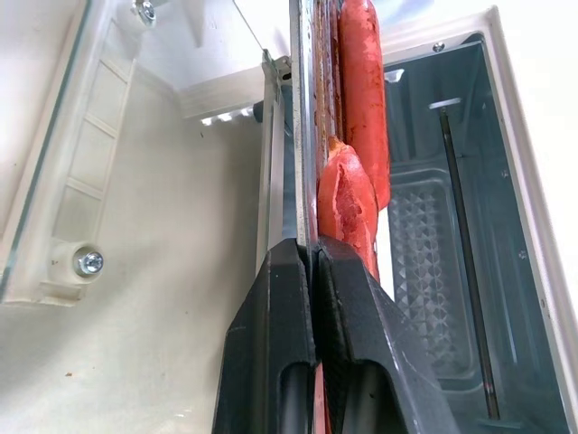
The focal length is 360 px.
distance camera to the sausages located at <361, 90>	14.8 cm.
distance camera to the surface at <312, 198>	9.7 cm.
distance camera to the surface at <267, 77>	24.5 cm.
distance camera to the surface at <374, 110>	14.7 cm.
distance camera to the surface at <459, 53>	24.8 cm.
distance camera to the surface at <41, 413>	13.8 cm.
